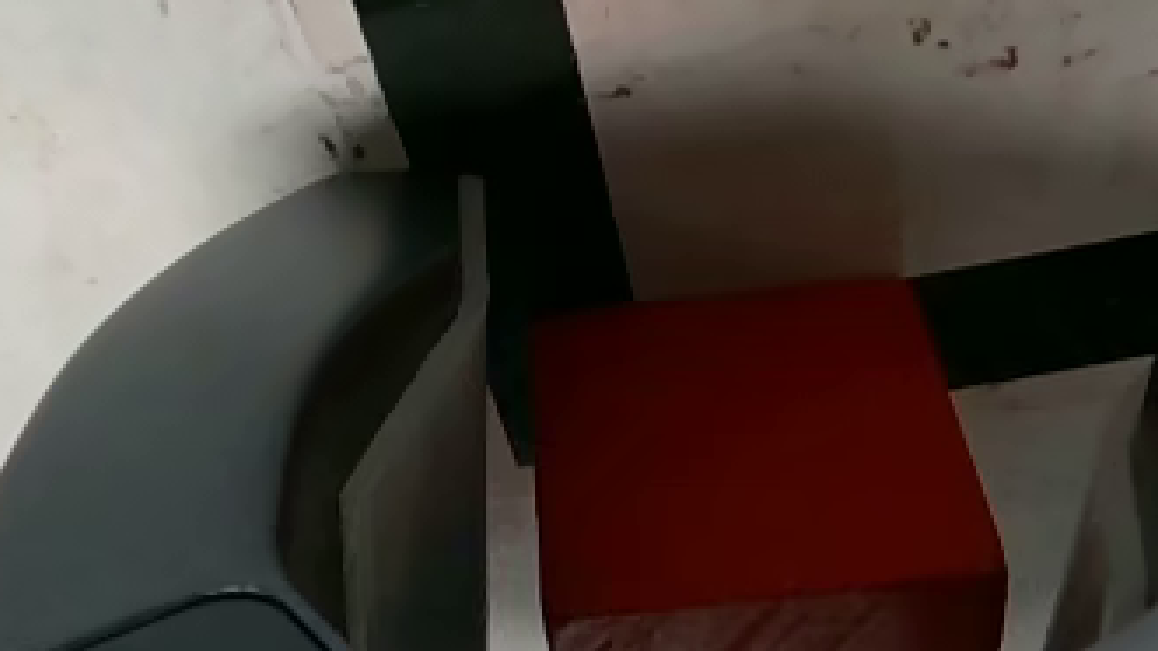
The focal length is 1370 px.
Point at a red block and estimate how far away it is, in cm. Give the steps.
Location: (767, 533)
Endpoints: (540, 520), (976, 483)
Size in pixels = sqrt((976 - 540)^2 + (520 - 483)^2) = 438 px
Real size: about 3.8 cm
Depth = focal length * real size / size in pixels = 1370 * 3.8 / 438 = 11.9 cm
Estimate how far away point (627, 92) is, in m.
0.129
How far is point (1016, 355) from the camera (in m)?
0.151
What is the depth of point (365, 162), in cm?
13.4
